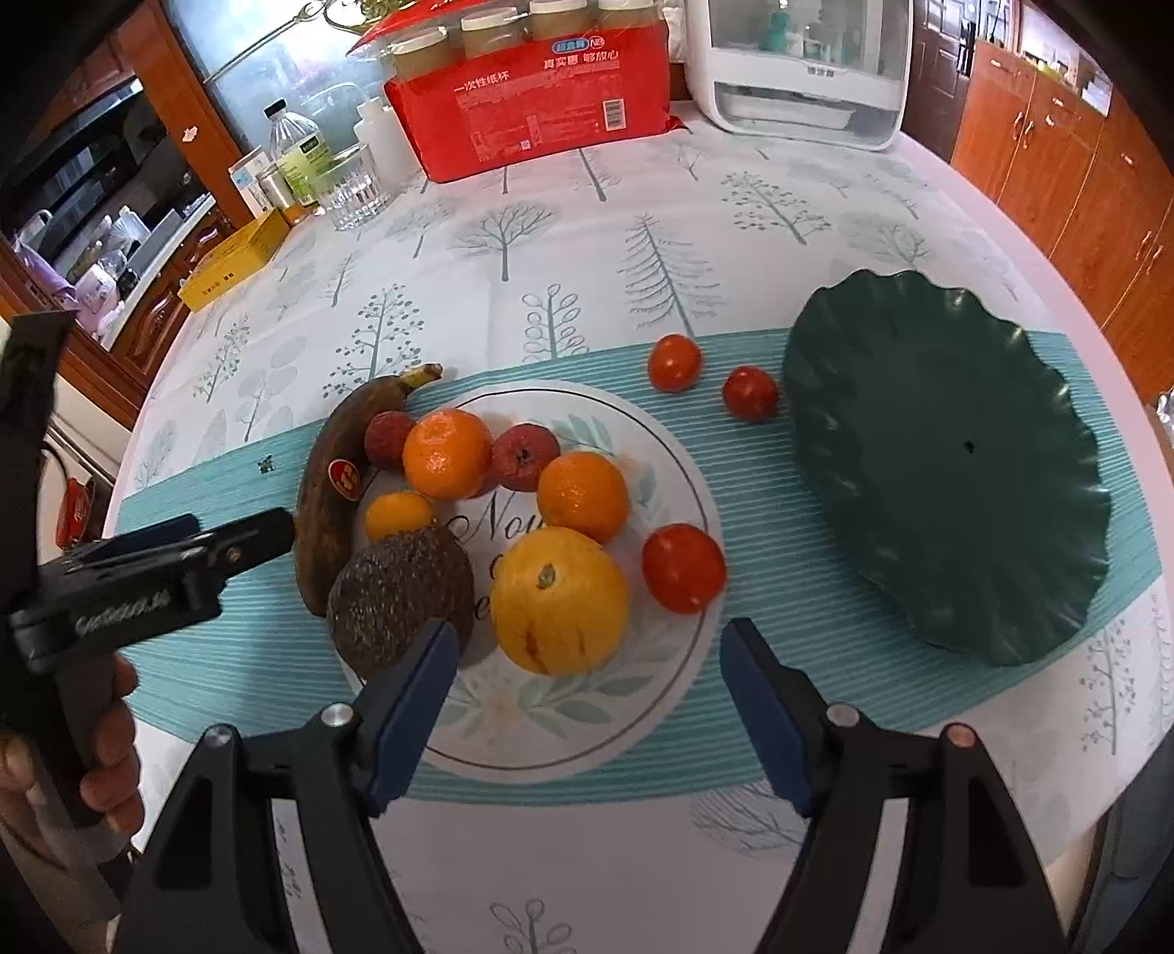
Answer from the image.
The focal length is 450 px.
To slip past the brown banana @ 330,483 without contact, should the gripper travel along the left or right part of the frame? right
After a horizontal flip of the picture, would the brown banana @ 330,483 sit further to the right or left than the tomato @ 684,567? right
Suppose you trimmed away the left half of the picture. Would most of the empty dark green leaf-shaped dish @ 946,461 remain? yes
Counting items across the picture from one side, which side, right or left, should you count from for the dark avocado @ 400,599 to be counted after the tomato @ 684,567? right
